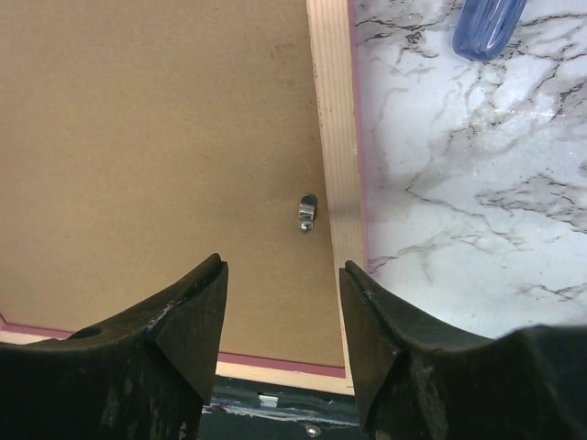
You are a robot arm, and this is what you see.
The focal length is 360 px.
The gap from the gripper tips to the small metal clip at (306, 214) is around 46 mm.
